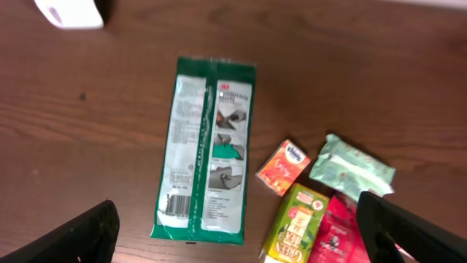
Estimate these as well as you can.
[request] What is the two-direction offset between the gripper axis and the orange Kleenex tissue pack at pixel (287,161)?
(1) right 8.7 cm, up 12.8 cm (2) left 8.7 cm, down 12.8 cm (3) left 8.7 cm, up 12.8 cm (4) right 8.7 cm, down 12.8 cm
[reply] (4)
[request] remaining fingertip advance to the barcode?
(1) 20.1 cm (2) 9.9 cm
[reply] (1)
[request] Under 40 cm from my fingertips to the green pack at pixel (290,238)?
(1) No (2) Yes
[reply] (2)
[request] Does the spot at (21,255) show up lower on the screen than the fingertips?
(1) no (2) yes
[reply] (2)
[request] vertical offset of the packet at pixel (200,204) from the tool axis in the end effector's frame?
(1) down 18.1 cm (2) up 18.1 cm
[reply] (1)
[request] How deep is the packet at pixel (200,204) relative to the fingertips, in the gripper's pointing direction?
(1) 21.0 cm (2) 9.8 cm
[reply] (1)
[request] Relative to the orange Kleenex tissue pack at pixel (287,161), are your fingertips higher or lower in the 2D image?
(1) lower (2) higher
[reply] (1)
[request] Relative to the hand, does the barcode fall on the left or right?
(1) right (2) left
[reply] (2)
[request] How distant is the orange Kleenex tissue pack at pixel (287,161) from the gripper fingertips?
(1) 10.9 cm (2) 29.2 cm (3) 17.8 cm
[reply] (2)
